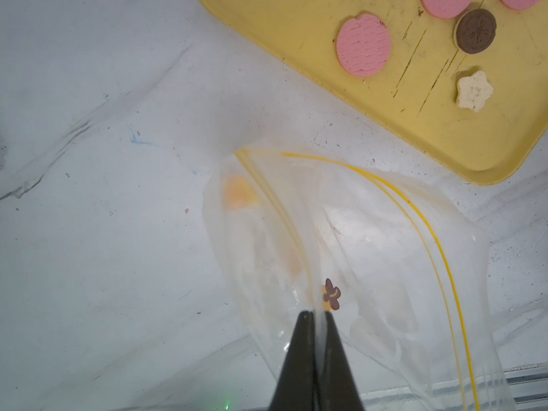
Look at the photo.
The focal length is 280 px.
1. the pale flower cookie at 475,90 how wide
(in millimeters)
31 mm
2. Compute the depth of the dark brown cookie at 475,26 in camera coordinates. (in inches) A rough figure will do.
8 in
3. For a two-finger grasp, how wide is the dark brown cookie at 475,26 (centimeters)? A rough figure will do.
3 cm
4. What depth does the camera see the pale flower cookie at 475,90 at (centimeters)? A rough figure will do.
23 cm
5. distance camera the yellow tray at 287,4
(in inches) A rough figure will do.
8 in
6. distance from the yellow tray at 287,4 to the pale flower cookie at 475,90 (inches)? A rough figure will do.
6 in
